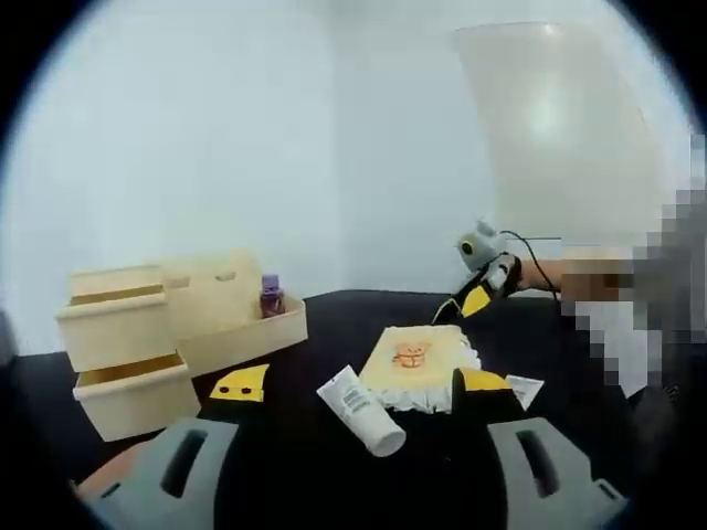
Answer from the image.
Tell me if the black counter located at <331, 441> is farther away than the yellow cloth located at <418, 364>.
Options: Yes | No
No

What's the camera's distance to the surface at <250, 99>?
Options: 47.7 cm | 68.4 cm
47.7 cm

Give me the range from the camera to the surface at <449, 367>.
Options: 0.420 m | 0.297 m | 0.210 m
0.210 m

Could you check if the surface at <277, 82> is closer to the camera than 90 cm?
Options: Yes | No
Yes

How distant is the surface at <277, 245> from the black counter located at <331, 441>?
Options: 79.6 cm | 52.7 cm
52.7 cm

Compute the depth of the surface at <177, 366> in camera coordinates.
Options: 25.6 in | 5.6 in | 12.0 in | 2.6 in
5.6 in

